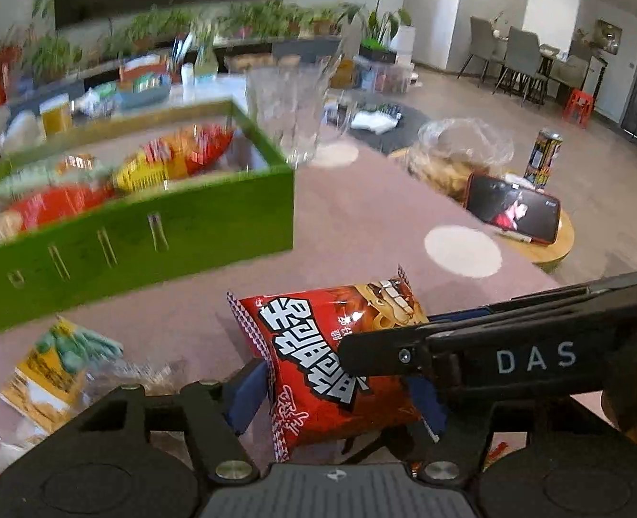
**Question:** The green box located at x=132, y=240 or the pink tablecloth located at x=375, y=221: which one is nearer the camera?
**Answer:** Closer: the green box

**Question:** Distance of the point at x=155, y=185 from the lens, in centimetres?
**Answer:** It's roughly 29.5 centimetres from the lens.

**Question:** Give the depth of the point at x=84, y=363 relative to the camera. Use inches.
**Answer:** 6.6 inches or so.

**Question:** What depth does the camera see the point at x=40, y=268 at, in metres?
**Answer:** 0.186 metres.

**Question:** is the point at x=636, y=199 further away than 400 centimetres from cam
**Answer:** No.

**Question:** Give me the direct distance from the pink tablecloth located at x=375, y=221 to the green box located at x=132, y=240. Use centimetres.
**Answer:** 19.9 centimetres or so.

